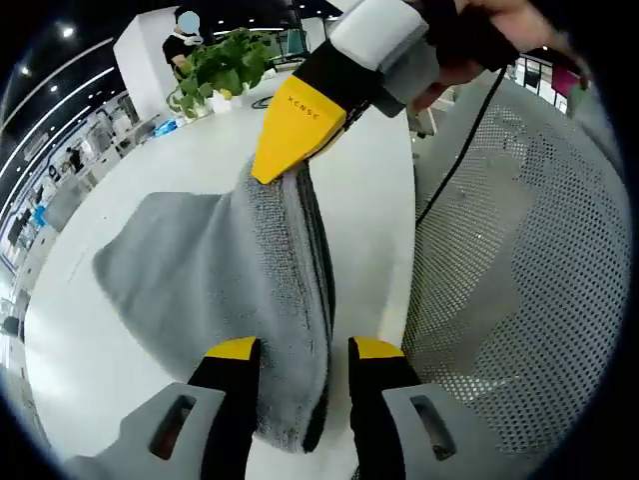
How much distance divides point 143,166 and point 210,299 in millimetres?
598

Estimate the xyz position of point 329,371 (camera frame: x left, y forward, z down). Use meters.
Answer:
(-0.011, 0.123, 0.084)

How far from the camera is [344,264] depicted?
17.4 centimetres

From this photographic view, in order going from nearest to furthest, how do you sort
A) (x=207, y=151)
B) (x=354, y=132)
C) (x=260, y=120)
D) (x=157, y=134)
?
(x=354, y=132), (x=207, y=151), (x=260, y=120), (x=157, y=134)

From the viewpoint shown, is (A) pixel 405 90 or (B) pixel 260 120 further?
(B) pixel 260 120

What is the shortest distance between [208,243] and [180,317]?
7.2cm

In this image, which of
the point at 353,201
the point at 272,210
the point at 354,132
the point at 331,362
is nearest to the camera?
the point at 272,210

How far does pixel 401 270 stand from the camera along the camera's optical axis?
0.164 m

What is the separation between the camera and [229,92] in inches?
20.06

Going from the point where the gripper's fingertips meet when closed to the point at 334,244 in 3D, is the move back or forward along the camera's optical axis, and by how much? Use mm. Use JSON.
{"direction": "forward", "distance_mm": 64}

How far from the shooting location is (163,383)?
0.388ft

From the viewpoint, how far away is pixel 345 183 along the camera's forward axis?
0.240 meters

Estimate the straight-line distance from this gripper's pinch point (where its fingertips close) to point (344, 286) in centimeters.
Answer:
4.9

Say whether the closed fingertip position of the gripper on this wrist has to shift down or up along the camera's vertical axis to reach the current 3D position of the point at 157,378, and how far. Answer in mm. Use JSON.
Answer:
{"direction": "down", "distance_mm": 69}

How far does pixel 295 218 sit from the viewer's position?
9.7 cm

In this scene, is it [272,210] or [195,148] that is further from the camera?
[195,148]

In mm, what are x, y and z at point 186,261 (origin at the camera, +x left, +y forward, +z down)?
(123, 178, 16)

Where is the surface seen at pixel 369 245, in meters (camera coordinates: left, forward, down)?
(-0.049, 0.183, 0.001)

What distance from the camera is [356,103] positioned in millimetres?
63

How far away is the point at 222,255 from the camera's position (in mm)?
170

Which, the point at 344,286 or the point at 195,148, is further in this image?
the point at 195,148

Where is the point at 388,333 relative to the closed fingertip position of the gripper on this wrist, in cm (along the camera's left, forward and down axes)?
(-5.5, 1.0, 1.2)

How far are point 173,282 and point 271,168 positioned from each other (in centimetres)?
15.6

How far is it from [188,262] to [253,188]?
12.6 cm

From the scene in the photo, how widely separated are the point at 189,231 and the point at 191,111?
0.618 m

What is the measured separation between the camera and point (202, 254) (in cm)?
17.5

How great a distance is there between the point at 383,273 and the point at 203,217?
187 millimetres
